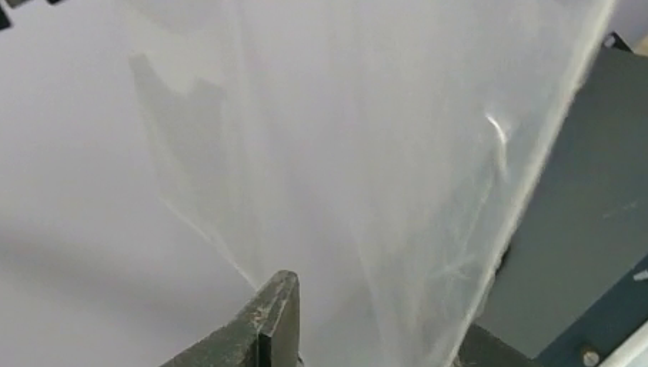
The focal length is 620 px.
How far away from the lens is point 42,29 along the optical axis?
0.666 meters

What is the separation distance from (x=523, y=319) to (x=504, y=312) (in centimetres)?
2.4

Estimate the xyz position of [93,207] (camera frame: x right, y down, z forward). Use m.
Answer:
(-0.262, 0.029, 0.721)

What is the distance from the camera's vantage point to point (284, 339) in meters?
0.116

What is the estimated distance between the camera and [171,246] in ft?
2.415

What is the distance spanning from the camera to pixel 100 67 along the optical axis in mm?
678

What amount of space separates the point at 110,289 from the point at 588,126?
561 millimetres

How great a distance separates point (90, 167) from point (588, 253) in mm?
535

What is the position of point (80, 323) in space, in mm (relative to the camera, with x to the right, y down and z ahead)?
(-296, 171, 760)

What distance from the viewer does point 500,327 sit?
1.412ft

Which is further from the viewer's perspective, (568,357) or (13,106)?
(13,106)

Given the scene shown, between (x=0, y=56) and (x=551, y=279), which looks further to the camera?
(x=0, y=56)

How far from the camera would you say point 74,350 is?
770mm

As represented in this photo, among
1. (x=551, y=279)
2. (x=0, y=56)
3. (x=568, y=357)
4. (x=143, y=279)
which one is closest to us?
(x=568, y=357)

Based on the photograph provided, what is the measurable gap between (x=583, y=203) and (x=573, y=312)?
0.102 m

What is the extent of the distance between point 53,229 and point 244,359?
703 millimetres

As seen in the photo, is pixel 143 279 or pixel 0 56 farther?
pixel 143 279

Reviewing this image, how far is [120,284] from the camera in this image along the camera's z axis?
74.8cm

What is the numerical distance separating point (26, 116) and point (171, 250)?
21.3cm

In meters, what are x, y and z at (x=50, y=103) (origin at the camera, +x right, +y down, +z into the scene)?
(-0.293, -0.085, 0.686)

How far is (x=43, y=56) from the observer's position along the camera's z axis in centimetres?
67.3

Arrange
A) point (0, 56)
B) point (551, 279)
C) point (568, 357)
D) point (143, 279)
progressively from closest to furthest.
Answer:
point (568, 357) < point (551, 279) < point (0, 56) < point (143, 279)

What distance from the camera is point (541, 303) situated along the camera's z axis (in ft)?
1.343
